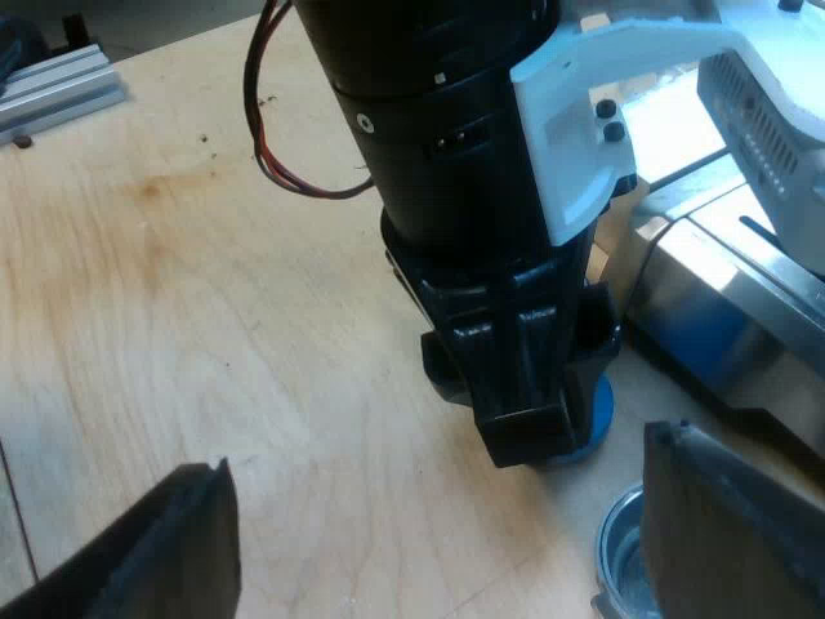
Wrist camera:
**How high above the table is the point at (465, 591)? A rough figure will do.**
Roughly 0 centimeters.

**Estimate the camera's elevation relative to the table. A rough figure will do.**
Roughly 25 centimeters.

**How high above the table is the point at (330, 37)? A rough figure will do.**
Roughly 17 centimeters.

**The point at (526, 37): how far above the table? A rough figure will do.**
Roughly 17 centimeters.

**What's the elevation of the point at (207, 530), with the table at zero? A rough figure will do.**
Roughly 17 centimeters.

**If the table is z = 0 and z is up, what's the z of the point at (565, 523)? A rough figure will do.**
Roughly 0 centimeters.

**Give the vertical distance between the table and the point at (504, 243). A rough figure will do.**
Roughly 12 centimeters.

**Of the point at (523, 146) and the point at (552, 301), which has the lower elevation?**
The point at (552, 301).

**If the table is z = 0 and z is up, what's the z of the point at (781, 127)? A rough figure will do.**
Roughly 15 centimeters.

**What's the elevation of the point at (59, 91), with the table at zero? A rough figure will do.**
Roughly 2 centimeters.

